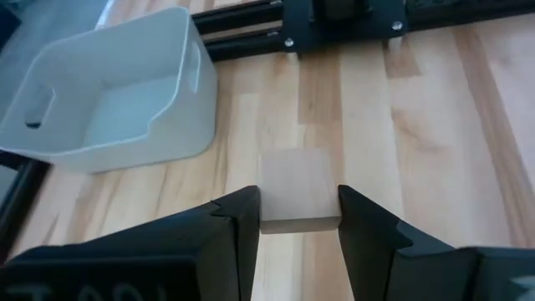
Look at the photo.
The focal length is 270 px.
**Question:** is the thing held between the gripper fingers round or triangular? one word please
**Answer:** neither, square

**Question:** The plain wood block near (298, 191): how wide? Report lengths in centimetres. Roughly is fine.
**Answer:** 3 centimeters.

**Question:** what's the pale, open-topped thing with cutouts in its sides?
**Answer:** a white plastic bin

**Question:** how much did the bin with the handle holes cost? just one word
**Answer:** unknown

